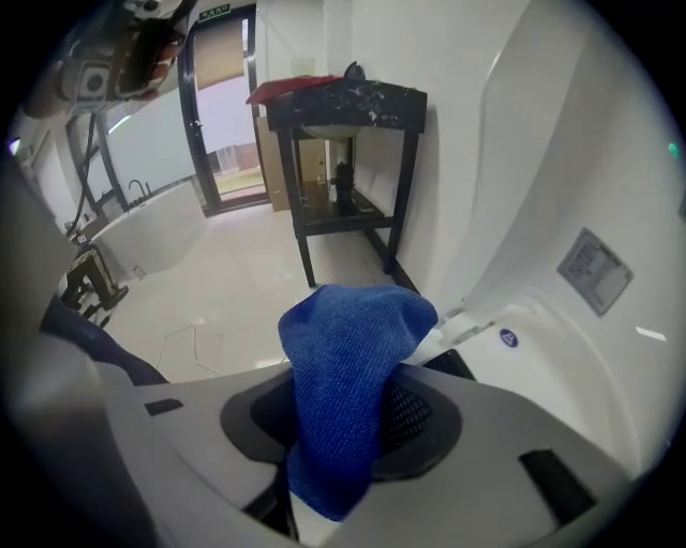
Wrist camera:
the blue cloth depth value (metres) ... 0.08
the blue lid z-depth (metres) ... not found
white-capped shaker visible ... no
